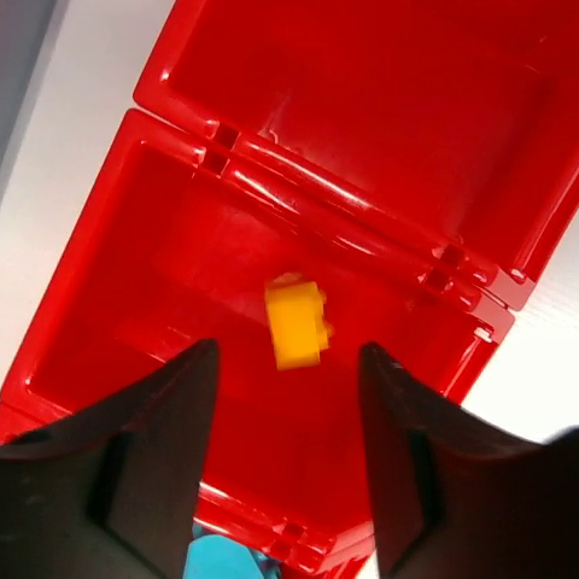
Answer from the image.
The camera is separated from the red tray at (405, 156) by 23.3 centimetres.
Relative to the jaws, the side-to-side position of the red tray at (405, 156) is 5.6 centimetres right.
